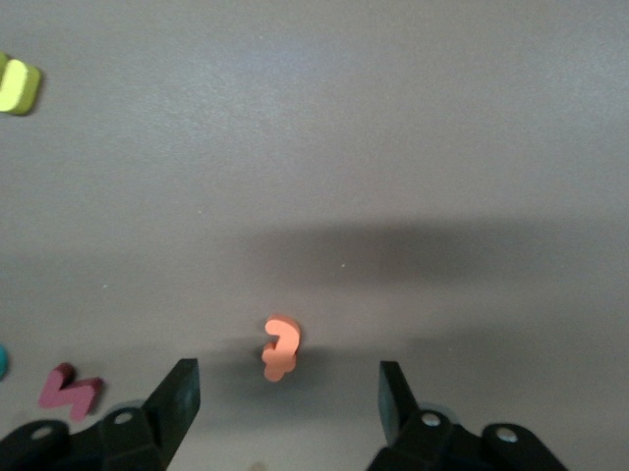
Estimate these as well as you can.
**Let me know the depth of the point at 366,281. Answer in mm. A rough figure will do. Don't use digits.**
One hundred eighty-two millimetres.

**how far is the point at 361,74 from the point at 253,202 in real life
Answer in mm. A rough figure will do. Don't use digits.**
Seventy-six millimetres.

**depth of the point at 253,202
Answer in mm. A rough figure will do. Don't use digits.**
One hundred seventy-eight millimetres.

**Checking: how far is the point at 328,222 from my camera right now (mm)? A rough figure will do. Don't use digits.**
One hundred seventy-nine millimetres.

